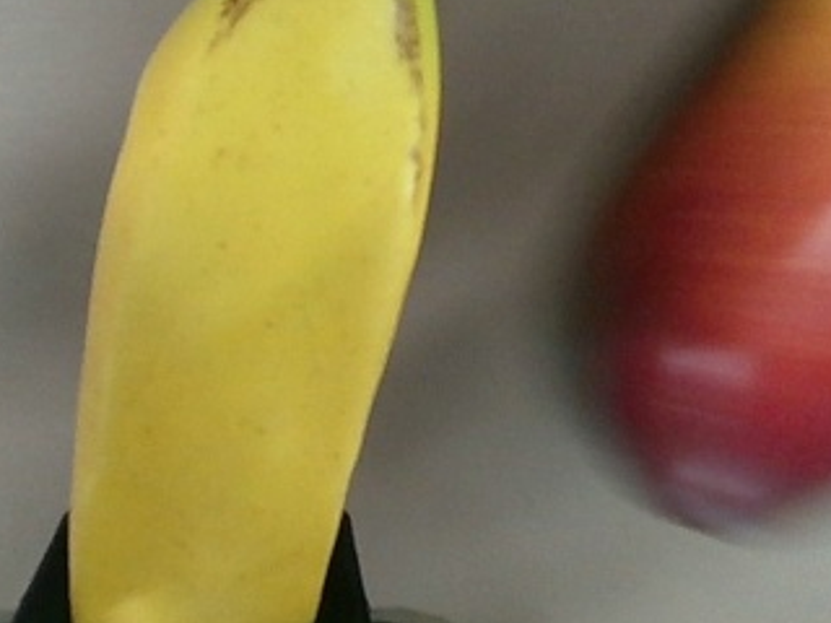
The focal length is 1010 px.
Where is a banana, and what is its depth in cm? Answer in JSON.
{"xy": [276, 162], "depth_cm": 10.4}
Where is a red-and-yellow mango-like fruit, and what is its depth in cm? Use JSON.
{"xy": [824, 253], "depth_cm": 15.7}
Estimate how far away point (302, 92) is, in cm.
10.3
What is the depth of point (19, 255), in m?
0.200
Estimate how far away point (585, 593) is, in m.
0.257
